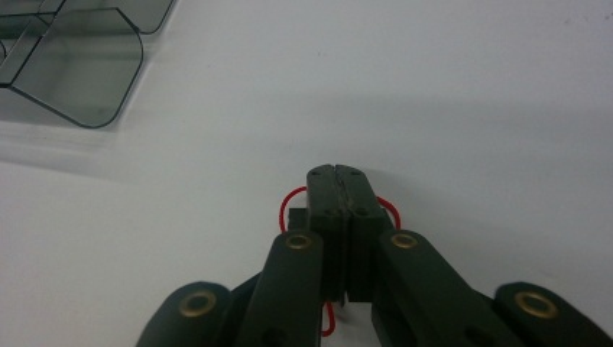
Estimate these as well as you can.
[INFO] the spot at (152, 145) distance to camera: 0.15 meters
[INFO] depth of the spot at (421, 125): 0.12 meters
[INFO] the spot at (396, 49) vs the spot at (574, 210) depth delta: 0.04 meters
